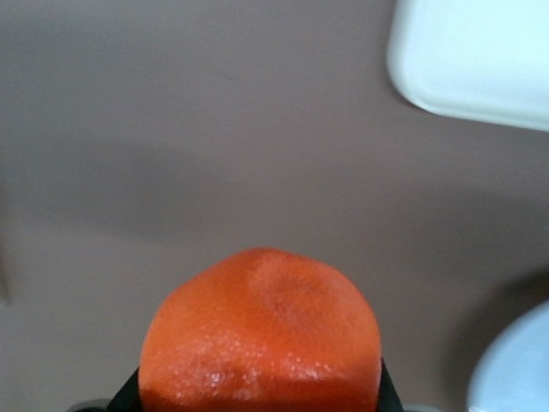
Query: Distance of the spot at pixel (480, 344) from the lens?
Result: About 36.2cm.
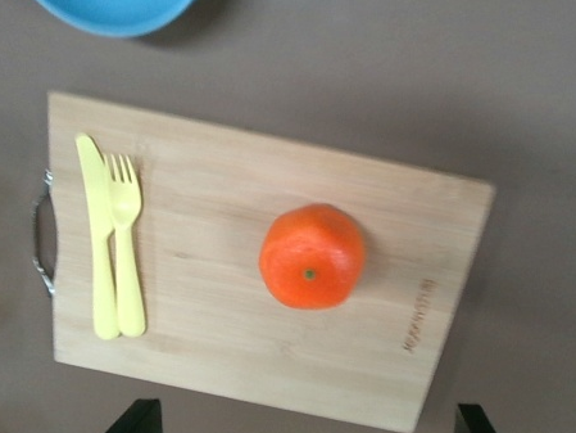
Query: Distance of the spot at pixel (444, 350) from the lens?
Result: About 41.3cm.
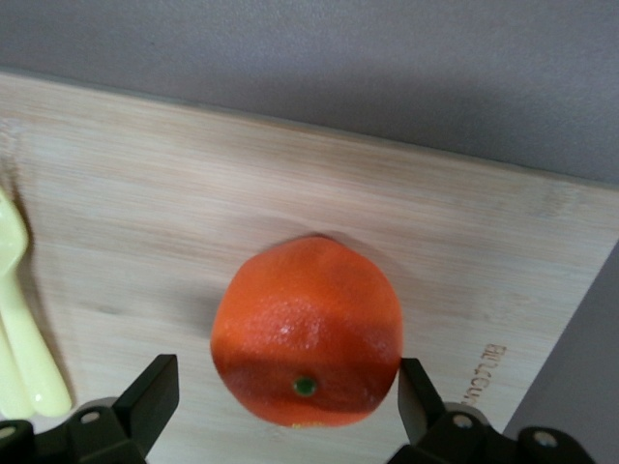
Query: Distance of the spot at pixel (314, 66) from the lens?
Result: About 14.7cm.
